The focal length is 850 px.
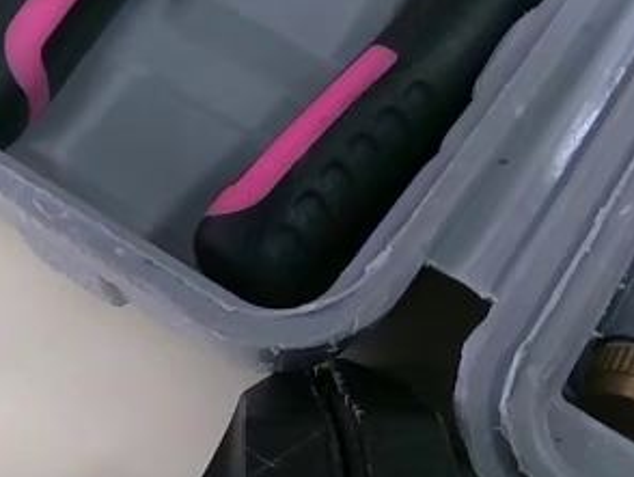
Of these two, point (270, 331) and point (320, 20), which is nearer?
point (270, 331)

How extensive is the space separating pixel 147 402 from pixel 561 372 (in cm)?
4.6

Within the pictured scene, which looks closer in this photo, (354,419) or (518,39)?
(354,419)

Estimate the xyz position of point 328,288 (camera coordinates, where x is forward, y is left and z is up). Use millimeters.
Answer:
(90, -1, -5)

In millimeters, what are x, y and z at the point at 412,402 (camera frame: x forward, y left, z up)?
(84, -9, -16)

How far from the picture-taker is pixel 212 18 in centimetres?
11.4

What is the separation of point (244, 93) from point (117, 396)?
1.62 inches

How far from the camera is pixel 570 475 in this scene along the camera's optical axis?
0.078m

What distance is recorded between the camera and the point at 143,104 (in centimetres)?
10.8

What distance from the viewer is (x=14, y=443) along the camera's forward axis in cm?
9.7

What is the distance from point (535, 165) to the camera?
0.316 feet

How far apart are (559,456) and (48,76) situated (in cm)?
7.3

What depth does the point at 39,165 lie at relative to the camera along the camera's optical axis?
0.104 m

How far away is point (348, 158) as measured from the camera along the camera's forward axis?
0.316 ft

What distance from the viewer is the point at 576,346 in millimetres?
87

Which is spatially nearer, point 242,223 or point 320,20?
point 242,223

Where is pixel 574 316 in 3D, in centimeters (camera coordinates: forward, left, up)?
(8.7, -2.5, -0.8)

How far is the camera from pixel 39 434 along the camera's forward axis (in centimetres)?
9.7

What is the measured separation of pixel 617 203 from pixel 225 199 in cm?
4.2

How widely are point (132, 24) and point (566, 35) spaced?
5.4 cm
